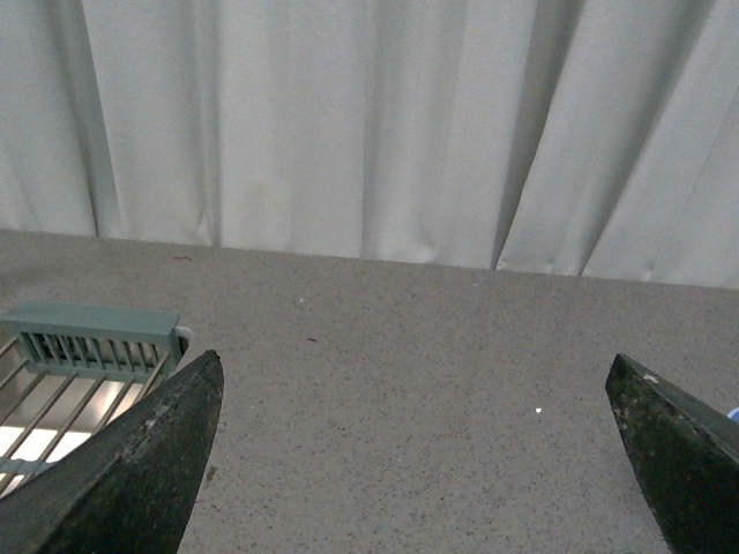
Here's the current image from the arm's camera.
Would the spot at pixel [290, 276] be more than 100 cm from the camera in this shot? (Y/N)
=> N.
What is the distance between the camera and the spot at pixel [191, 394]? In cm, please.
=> 8.3 cm.
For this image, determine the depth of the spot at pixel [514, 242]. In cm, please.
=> 62.5 cm.
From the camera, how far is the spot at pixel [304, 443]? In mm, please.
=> 400 mm.
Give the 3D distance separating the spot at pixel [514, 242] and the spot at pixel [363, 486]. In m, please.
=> 0.392 m.
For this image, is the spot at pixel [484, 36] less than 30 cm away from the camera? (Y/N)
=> N.
